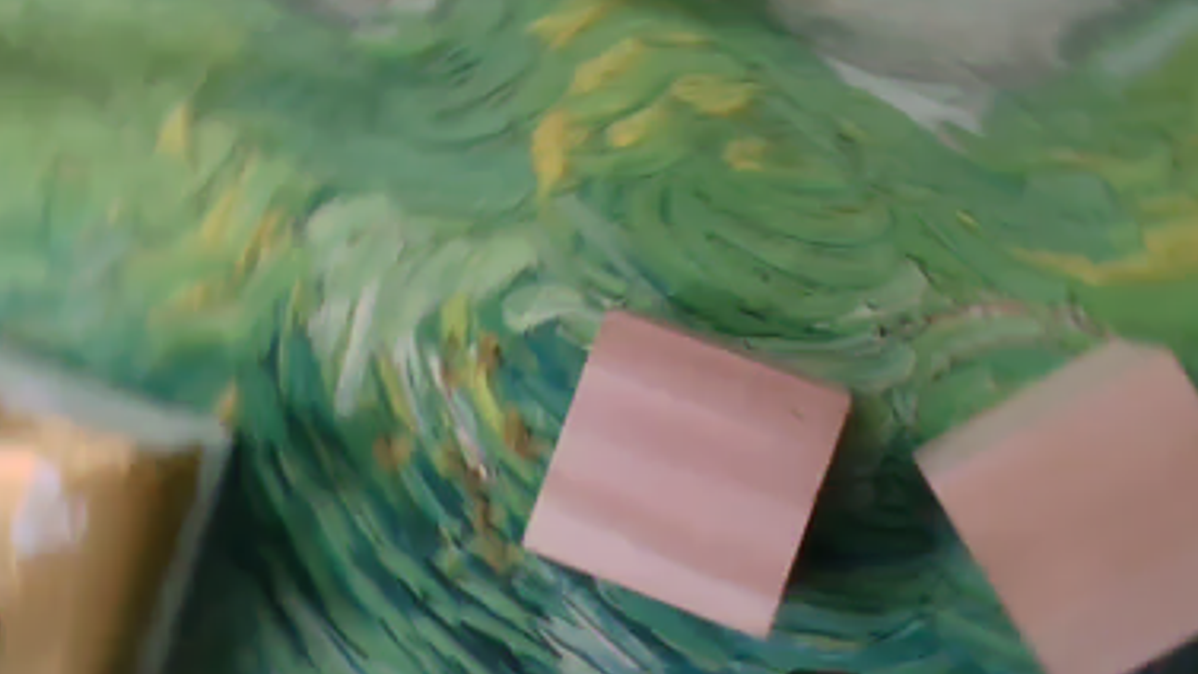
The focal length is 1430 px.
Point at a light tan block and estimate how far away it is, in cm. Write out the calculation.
Position in the image: (697, 437)
Endpoints: (562, 428), (807, 516)
Size in the image = √((807 - 562)² + (516 - 428)²) = 260 px
Physical size ≈ 6.0 cm
Distance from the camera = focal length × physical size / size in the image = 1430 × 6.0 / 260 = 33.0 cm
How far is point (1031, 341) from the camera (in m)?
0.370
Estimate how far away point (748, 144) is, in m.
0.381
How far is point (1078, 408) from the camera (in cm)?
31.2
